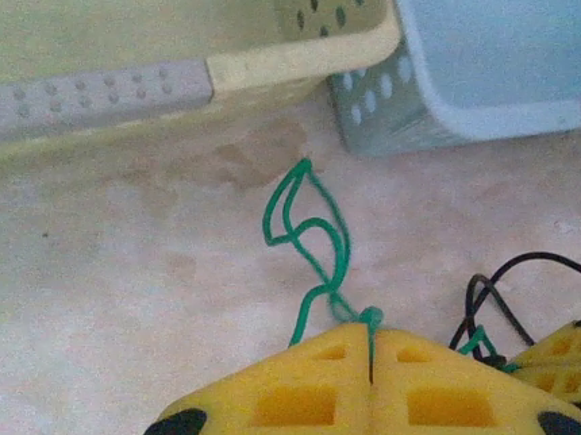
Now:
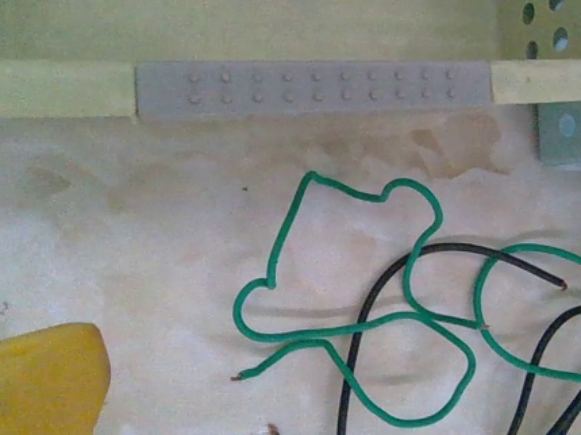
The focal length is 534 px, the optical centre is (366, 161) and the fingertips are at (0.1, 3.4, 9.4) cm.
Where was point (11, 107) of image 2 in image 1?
out of view
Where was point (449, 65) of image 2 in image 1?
[163, 66]
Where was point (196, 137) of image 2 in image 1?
out of view
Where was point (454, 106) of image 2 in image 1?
[176, 101]
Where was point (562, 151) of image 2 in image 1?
[359, 139]
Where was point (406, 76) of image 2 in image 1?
[116, 82]
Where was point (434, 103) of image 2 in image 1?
[152, 101]
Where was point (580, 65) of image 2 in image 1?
[297, 46]
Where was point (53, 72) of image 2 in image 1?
out of view
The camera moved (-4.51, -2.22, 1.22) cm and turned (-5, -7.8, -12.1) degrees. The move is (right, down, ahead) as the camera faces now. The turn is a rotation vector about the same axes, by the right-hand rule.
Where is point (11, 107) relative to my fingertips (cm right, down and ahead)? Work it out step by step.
Match in image 1: out of view, so can't triangulate
Estimated depth ≈ 9.7 cm
Right of the camera = (x − centre x) × depth / focal length = (11 − 366) × 9.7 / 534 = -6.4 cm
Down from the camera = (y − centre y) × depth / focal length = (107 − 161) × 9.7 / 534 = -1.0 cm
From the fingertips = (right, down, depth) − fingertips = (-6.4, -1.0, 9.7) − (0.1, 3.4, 9.4) = (-6.5, -4.4, 0.3) cm
If I closed now, would that point be between the fingertips? no
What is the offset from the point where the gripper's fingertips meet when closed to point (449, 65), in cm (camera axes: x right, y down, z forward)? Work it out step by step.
Match in image 1: (163, 66)
Lens distortion: small
Without the rotation = (163, 66) rotated by (5, 7.8, 12.1) degrees = (267, -11)
Shift in x = 267 − 449 = -182 px
Pixels from centre = 267 − 366 = -99 px
Depth = (focal length × move right − pixels from centre × move ahead) / shift = (534 × (-4.51) − (-99) × 1.22) / (-182) = (-2408.34 − (-120.78)) / (-182) = -2287.56 / (-182) = 12.6 cm
Right of the camera = (x − centre x) × depth / focal length = (449 − 366) × 12.6 / 534 = 2.0 cm
Down from the camera = (y − centre y) × depth / focal length = (65 − 161) × 12.6 / 534 = -2.3 cm
From the fingertips = (right, down, depth) − fingertips = (2.0, -2.3, 12.6) − (0.1, 3.4, 9.4) = (1.9, -5.7, 3.2) cm
If I closed now, would that point be between the fingertips? no
